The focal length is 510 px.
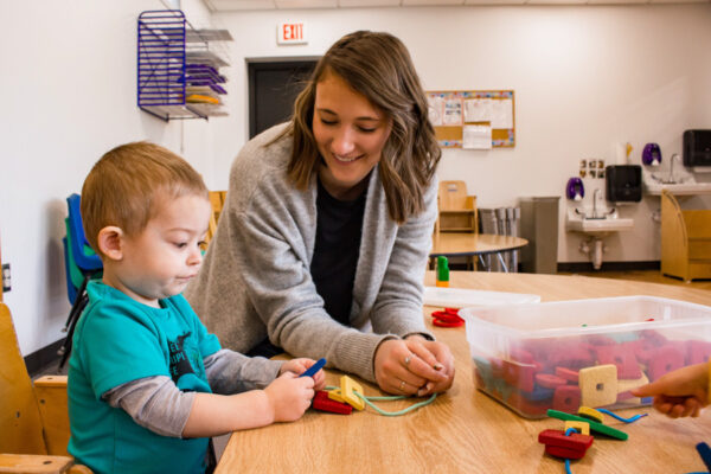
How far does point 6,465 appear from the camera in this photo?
562 mm

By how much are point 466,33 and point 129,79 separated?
11.8 feet

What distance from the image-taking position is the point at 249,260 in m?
1.00

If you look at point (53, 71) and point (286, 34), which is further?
point (286, 34)

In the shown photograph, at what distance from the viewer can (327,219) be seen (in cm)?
112

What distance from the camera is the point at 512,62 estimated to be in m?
5.51

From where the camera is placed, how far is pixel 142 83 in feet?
11.9

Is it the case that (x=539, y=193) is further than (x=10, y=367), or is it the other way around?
(x=539, y=193)

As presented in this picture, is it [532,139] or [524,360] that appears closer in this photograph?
[524,360]

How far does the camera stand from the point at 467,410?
65 centimetres

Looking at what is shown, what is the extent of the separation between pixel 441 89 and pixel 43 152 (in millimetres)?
4071

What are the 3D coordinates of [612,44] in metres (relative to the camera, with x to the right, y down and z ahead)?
(2.80, -2.10, 5.55)

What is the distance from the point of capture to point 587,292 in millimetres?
1313

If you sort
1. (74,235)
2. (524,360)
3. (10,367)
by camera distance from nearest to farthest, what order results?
(524,360) → (10,367) → (74,235)

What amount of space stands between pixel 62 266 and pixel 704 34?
6.57 meters

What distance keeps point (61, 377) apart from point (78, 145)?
7.78 feet

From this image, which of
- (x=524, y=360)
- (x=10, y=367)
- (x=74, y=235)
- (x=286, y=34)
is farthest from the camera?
(x=286, y=34)

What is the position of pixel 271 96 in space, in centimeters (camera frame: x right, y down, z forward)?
(-92, -155, 561)

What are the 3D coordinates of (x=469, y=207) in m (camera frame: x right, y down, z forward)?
(1.20, -0.30, 5.34)

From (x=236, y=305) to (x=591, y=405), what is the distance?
0.69m

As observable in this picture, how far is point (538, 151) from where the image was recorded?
219 inches

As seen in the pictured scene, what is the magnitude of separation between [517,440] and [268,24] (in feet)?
18.1

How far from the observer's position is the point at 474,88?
18.1 feet
